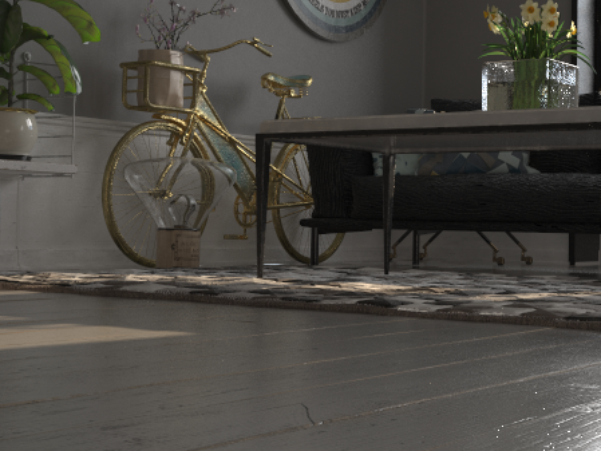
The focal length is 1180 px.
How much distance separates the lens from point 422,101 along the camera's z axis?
6.75 m

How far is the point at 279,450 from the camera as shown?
3.36 ft

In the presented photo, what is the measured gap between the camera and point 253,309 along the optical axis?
105 inches

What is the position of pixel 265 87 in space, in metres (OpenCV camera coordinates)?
(-0.16, -0.62, 5.33)

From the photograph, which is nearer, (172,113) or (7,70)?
(7,70)

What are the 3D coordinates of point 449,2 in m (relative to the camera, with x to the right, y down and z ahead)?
(0.84, -1.27, 6.65)

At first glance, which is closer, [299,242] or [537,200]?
[537,200]

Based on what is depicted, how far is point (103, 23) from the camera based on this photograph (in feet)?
15.9

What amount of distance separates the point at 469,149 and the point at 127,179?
1337 mm

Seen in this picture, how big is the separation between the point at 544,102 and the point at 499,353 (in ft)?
5.54

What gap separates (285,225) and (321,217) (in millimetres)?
693

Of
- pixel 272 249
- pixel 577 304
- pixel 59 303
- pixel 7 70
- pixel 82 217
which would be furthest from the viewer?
pixel 272 249

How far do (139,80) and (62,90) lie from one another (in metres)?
0.31

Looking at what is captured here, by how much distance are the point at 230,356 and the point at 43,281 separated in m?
1.75

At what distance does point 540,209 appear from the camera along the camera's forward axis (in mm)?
4404

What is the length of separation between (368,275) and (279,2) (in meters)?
2.01

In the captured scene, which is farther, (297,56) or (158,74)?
(297,56)

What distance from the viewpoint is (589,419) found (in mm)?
1179

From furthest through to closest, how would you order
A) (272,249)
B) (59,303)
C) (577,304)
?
(272,249)
(59,303)
(577,304)

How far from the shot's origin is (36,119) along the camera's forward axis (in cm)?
457

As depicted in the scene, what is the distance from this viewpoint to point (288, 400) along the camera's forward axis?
1306 millimetres

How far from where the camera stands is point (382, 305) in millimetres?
2588

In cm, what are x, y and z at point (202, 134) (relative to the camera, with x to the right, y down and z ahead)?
(-41, -38, 502)
